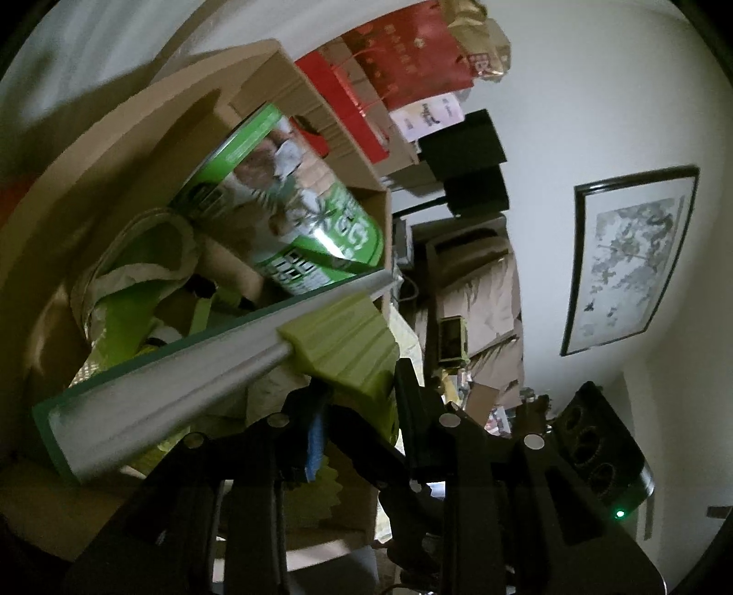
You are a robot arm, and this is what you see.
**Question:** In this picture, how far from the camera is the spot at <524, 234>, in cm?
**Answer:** 130.1

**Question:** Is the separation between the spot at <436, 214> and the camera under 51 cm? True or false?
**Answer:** false

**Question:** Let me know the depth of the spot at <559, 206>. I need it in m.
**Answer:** 1.130

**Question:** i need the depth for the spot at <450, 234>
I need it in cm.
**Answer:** 128.2

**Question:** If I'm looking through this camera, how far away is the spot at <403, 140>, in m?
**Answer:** 0.592

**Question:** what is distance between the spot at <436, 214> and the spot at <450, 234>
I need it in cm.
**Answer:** 11.6

